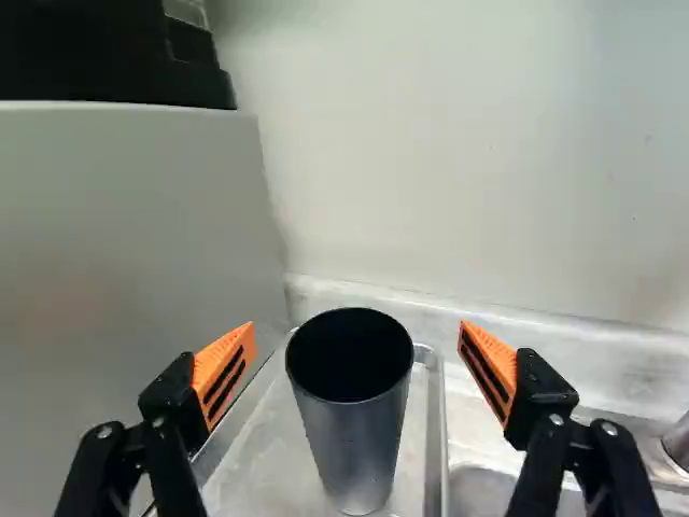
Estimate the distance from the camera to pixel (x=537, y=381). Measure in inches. 4.1 inches.
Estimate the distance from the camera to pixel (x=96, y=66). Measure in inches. 5.9 inches.
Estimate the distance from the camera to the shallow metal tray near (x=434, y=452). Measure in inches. 10.1 inches.
